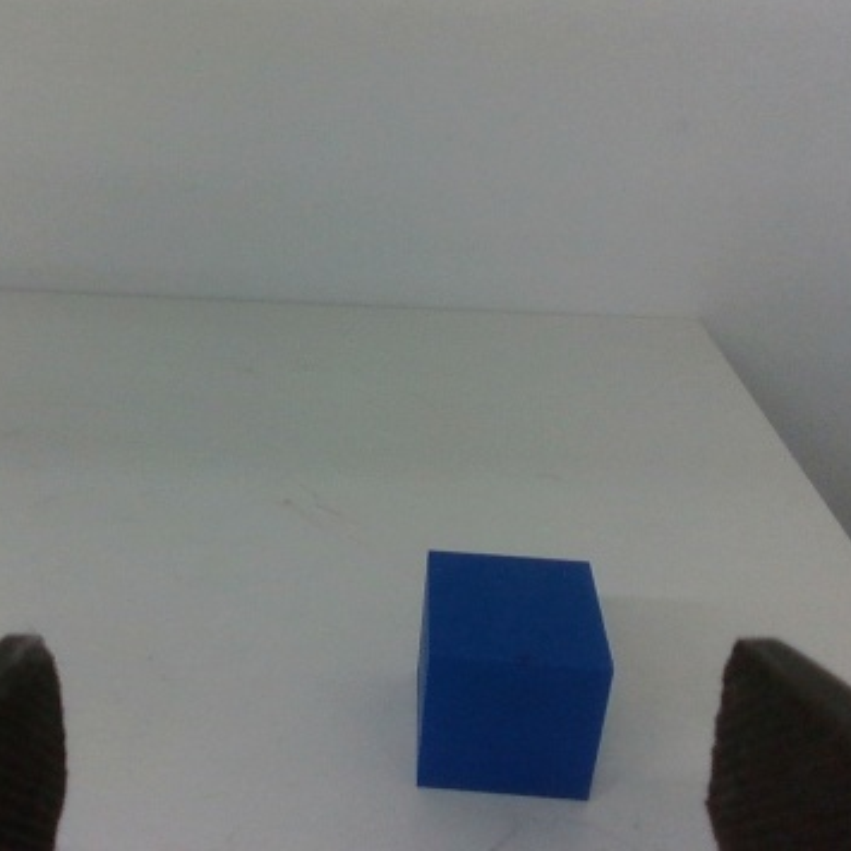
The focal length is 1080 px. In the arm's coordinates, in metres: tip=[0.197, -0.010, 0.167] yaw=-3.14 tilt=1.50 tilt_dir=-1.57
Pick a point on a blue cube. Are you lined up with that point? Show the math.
Blue cube: pixel (514, 672)
Spot straight below the gripper: below the picture
Offset right in the picture: about 0.043 m
Offset up in the picture: about 0.141 m
Picture right, in the arm's axes = (cos(yaw), sin(yaw)) = (cos(-3.14), sin(-3.14)) = (-1.000, -0.002)
Picture up, in the arm's axes = (-sin(yaw), cos(yaw)) = (0.002, -1.000)
Move = offset right * picture right + offset up * picture up = 0.043 * (-1.000, -0.002) + 0.141 * (0.002, -1.000) = (-0.043, -0.141) m
New position = tip + move = (0.197, -0.010) + (-0.043, -0.141) = (0.154, -0.151) m
Length of the move = sqrt((-0.043)^2 + (-0.141)^2) = 0.147 m
Lined up (within 0.02 m)? 0.147 >= 0.02, so no
